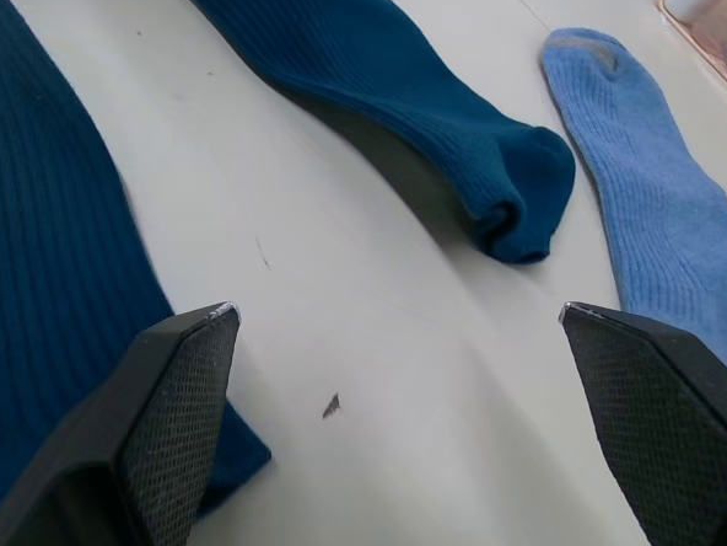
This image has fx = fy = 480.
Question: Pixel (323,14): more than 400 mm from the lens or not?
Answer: no

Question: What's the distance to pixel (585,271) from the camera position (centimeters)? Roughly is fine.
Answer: 18 cm

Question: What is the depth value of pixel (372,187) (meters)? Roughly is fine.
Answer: 0.17 m

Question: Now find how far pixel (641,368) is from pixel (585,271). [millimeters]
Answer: 118 mm

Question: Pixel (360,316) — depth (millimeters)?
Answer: 141 mm

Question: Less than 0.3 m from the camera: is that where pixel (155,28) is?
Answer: yes

